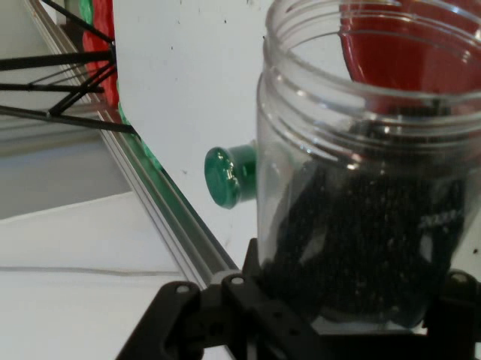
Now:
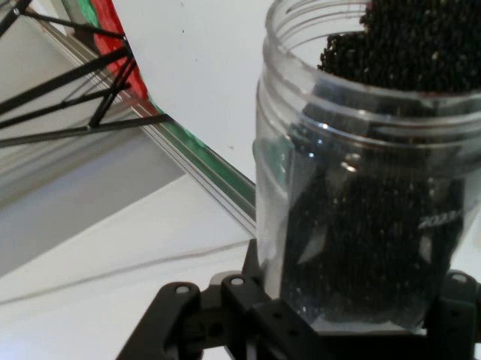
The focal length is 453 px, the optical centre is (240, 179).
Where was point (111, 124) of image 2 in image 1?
[72, 118]
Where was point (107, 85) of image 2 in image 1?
[79, 82]
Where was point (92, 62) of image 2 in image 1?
[71, 55]
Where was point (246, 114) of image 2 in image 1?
[209, 144]
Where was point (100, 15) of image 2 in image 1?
[96, 15]
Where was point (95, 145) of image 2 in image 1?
[48, 136]
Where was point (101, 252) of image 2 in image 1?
[18, 244]
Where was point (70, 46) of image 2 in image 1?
[55, 35]
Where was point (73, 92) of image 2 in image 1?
[42, 78]
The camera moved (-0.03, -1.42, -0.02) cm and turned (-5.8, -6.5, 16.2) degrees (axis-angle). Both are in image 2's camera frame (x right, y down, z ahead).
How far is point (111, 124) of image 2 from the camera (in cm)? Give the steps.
Match in image 1: (72, 118)
Lens distortion: small
Corrected for the turn = (72, 118) rotated by (5.8, 6.5, -16.2) degrees = (110, 116)
Parallax in y = 116 − 124 = -8 px, too small to triangulate
Depth ≈ 79.9 cm
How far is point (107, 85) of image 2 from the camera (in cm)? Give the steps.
Match in image 1: (79, 82)
Lens distortion: small
Corrected for the turn = (79, 82) rotated by (5.8, 6.5, -16.2) degrees = (105, 79)
Parallax in y = 79 − 85 = -6 px, too small to triangulate
Depth ≈ 120.3 cm
